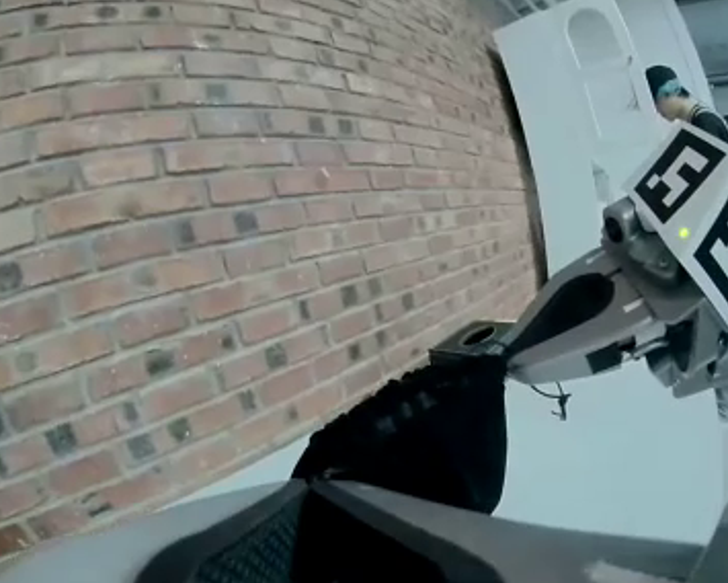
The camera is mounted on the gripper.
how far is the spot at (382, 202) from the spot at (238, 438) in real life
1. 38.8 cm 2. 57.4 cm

2. 57.4 cm

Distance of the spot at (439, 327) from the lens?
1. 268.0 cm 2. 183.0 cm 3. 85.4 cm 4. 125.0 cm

3. 85.4 cm

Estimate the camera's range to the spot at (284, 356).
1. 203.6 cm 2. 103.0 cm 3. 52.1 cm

3. 52.1 cm

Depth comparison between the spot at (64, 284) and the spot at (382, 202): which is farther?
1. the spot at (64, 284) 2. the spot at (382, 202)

2. the spot at (382, 202)

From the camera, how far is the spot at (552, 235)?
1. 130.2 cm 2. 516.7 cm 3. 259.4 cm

1. 130.2 cm

